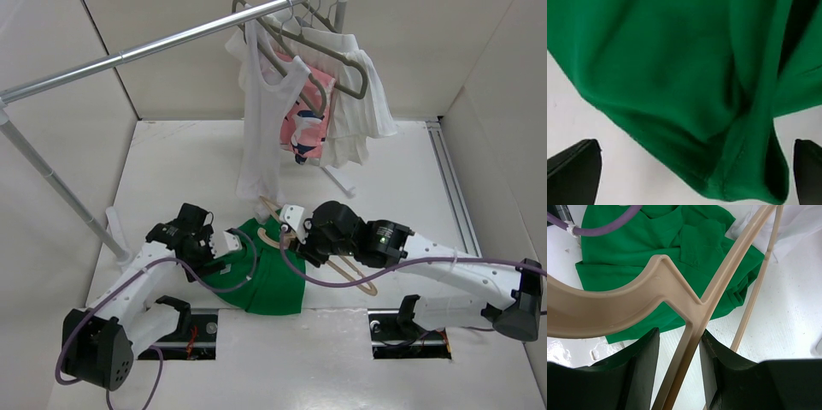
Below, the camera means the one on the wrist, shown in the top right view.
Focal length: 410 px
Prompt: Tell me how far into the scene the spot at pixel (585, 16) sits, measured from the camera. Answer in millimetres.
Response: 155 mm

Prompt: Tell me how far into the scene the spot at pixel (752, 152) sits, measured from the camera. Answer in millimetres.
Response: 145 mm

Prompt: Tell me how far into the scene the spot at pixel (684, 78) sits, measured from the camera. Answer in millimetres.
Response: 154 mm

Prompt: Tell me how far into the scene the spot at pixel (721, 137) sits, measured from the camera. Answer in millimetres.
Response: 163 mm

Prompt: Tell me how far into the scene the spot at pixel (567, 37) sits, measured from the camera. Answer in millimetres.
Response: 168 mm

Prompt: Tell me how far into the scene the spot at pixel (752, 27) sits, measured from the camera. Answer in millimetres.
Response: 129 mm

